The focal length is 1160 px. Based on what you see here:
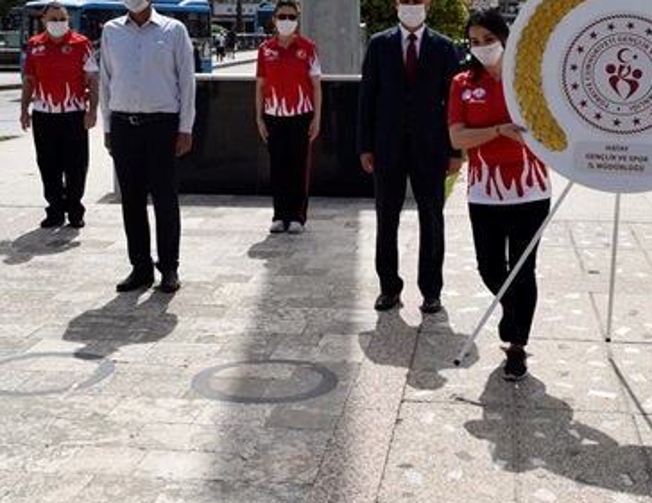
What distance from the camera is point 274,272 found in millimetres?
7705

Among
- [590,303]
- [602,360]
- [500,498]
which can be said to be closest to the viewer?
[500,498]

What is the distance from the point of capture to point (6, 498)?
159 inches

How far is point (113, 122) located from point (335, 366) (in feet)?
8.46

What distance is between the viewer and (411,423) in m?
4.81

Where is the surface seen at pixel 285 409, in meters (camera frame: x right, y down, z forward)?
(-0.17, 0.67, 4.98)

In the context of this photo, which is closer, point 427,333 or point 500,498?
point 500,498

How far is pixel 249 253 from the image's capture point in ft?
27.5

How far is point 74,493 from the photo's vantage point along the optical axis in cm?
410

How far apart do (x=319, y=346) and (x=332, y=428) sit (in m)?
1.26

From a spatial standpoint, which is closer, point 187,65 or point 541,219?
point 541,219

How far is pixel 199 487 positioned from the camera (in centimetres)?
414

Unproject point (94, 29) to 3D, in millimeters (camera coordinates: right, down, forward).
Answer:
(-7298, -6985, 36012)

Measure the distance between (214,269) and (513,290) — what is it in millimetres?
2862

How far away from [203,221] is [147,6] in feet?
9.45

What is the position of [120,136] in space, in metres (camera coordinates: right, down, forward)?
(-1.29, -0.72, 7.23)

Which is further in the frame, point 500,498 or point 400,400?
point 400,400

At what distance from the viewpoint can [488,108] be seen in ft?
18.1

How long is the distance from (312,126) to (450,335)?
3304 mm

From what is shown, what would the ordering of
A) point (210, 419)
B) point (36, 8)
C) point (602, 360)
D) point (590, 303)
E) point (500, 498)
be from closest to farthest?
point (500, 498) < point (210, 419) < point (602, 360) < point (590, 303) < point (36, 8)

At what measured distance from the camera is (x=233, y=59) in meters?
54.9

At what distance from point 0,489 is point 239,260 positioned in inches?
162

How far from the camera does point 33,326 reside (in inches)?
250
